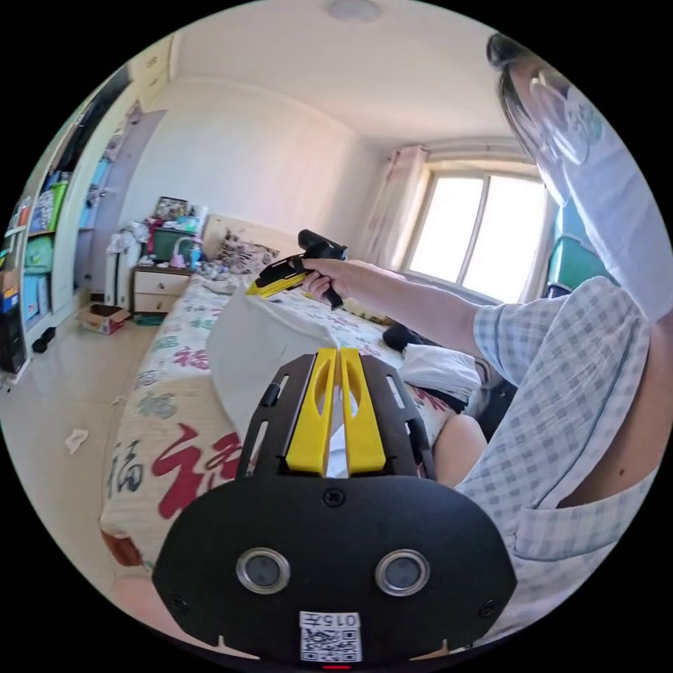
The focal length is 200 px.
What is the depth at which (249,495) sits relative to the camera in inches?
1.69

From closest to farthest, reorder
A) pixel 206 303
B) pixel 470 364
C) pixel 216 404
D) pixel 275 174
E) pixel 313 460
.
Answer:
1. pixel 313 460
2. pixel 216 404
3. pixel 470 364
4. pixel 206 303
5. pixel 275 174

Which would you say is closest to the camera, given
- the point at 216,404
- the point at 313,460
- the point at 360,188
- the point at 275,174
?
the point at 313,460

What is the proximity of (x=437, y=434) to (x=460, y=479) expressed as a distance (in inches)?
6.66

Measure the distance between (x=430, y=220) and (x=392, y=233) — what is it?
53.2cm

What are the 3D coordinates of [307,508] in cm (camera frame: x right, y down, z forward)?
(-0.9, 4.6, 4.1)

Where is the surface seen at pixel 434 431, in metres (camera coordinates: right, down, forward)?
(0.276, 0.263, 0.498)

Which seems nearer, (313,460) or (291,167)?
(313,460)

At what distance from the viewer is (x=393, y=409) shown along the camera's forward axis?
78mm

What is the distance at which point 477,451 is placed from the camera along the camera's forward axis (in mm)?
385

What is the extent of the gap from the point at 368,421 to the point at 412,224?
8.807 feet

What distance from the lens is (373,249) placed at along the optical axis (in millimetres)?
2335

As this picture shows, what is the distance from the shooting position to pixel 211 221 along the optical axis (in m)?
1.577

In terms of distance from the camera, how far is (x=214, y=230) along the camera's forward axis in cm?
161.7

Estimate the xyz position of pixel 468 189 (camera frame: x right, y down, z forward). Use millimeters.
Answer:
(1503, -1763, 1565)

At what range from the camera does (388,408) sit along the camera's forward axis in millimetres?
79

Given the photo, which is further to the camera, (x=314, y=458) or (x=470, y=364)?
(x=470, y=364)

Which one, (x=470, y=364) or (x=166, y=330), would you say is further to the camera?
(x=470, y=364)

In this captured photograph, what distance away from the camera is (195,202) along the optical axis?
140.2 centimetres

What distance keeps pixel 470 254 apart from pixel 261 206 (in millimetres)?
2331

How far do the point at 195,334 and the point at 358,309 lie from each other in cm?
133.8

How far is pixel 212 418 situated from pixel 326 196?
8.929 ft

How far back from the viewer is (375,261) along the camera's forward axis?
7.595 ft
